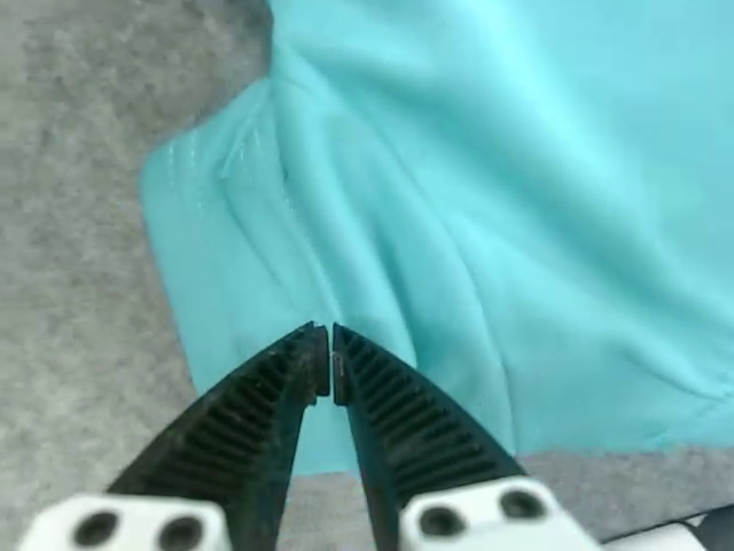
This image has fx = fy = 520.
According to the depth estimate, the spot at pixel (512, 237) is 14 cm from the camera.
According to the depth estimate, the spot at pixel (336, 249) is 14 cm from the camera.
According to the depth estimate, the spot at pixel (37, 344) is 16 cm from the camera.
